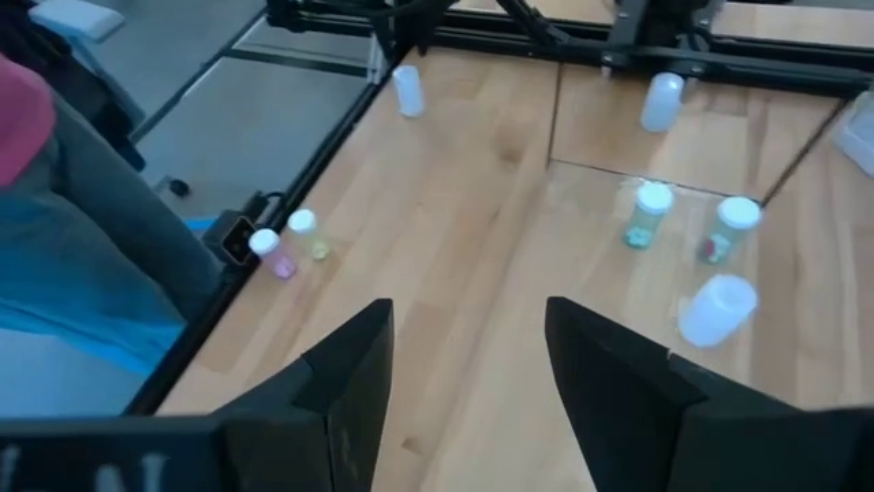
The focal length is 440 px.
How far must the jaws travel forward to reach the level of the yellowish bottle at [302, 220]?
(A) 33.0 centimeters (B) 51.3 centimeters (C) 21.3 centimeters
(A)
What's the sideways correction so the jaws line up with the yellowish bottle at [302, 220]?
(A) right: 14.7 centimeters (B) left: 14.7 centimeters
(B)
